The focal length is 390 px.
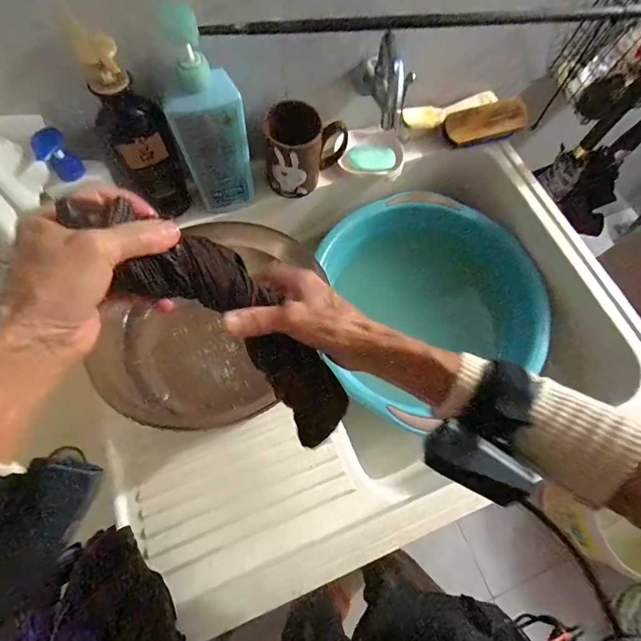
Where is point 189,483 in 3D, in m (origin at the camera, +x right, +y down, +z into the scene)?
(-0.169, 0.210, 0.499)

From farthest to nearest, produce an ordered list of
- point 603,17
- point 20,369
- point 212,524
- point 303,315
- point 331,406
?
point 603,17 → point 212,524 → point 331,406 → point 303,315 → point 20,369

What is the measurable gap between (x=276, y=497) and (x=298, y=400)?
0.736 feet

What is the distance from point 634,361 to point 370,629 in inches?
19.28

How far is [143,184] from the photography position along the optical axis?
0.499 metres

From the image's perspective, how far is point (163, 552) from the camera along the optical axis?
1.461ft

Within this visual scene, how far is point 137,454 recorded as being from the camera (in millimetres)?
507

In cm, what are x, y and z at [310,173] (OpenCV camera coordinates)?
(-1.4, -21.9, 57.6)

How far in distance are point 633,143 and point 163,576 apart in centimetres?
91.7

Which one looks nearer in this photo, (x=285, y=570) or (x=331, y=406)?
(x=331, y=406)

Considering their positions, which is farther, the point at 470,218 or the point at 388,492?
the point at 470,218

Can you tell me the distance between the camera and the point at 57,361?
222mm

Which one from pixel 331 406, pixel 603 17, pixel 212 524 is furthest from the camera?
pixel 603 17

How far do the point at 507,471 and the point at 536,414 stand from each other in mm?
43

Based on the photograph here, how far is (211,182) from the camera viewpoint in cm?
53.7

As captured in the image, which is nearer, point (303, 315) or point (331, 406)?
point (303, 315)

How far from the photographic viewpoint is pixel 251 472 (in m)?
0.504

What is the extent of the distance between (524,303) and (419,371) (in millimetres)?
434

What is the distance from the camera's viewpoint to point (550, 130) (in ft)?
2.302

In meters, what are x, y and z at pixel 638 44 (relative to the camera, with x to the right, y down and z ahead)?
(0.461, -0.400, 0.563)

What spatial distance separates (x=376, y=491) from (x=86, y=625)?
0.326 meters

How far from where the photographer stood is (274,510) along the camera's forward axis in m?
0.473

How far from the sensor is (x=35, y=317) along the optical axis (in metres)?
0.201
